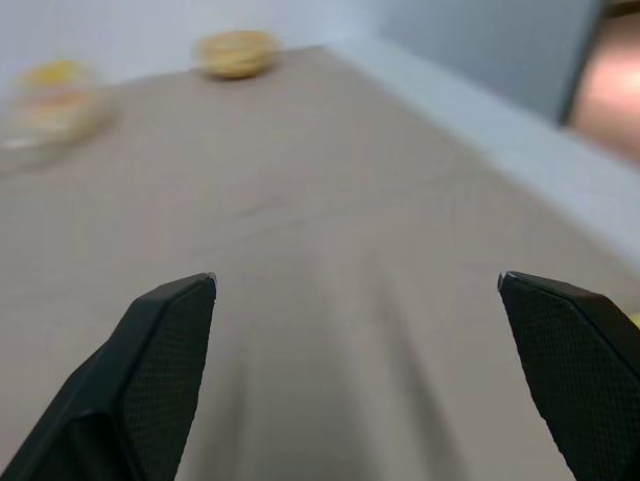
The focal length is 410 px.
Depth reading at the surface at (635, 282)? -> 20.2 cm
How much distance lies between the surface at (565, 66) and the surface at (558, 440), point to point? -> 98.0 cm
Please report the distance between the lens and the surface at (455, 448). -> 14.7 cm
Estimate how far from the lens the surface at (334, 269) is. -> 22.8 cm
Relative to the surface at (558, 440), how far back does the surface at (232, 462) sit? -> 7.0 cm
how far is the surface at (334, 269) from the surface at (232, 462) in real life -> 11.0 cm
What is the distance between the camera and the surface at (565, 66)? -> 84.7 cm
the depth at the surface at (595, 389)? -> 6.8 cm
